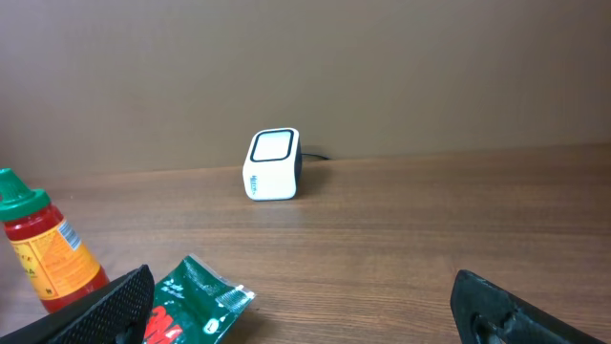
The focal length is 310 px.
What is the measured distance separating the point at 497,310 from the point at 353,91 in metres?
0.540

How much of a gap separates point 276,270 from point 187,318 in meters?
0.113

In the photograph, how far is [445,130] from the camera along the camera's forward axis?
0.581m

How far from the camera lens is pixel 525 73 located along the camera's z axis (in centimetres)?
51.2

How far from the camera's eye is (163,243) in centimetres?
46.6

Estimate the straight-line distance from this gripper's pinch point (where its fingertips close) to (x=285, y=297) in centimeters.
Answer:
26.3

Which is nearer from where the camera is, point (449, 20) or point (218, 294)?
point (218, 294)

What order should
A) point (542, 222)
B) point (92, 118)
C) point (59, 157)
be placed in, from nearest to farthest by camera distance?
point (542, 222), point (92, 118), point (59, 157)

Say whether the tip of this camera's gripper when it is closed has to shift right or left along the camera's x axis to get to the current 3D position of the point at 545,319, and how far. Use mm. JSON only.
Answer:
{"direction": "right", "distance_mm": 51}

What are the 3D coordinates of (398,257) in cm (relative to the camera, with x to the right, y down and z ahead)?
(11.3, 10.2, 36.5)

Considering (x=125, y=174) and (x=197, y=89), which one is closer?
(x=197, y=89)

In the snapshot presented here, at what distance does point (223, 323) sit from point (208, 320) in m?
0.018

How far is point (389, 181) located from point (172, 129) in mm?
478

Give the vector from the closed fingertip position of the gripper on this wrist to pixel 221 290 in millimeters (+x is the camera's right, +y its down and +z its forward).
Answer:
(-82, 88, 222)

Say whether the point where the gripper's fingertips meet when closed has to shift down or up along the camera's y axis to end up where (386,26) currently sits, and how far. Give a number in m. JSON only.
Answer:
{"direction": "up", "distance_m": 0.278}

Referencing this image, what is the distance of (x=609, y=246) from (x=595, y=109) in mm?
309

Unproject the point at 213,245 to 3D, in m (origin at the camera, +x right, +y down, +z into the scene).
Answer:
(-0.128, 0.106, 0.444)

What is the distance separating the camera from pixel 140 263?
0.430 meters

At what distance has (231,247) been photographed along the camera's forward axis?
0.431 meters

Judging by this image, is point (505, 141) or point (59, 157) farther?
point (59, 157)

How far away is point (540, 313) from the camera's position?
66mm

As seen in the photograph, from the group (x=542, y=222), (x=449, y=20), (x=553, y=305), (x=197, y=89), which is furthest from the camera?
(x=197, y=89)

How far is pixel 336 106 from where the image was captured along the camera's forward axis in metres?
0.598

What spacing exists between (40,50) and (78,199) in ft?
1.074

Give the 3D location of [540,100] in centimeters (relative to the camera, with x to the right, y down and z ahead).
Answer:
(41.0, -12.1, 52.8)

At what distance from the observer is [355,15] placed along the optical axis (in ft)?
1.703

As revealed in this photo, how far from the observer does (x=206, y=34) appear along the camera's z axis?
1.897ft
